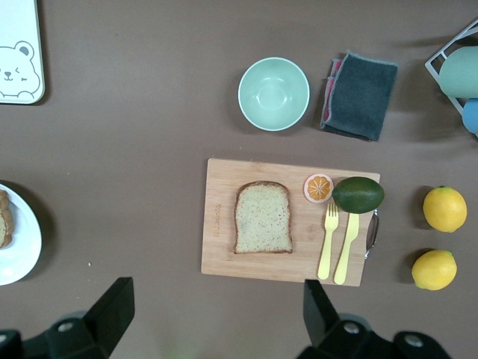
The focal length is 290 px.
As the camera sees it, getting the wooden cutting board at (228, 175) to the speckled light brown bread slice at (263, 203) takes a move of 0.068 metres to the right, 0.055 metres down and 0.009 metres forward.
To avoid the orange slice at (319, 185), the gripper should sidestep left.
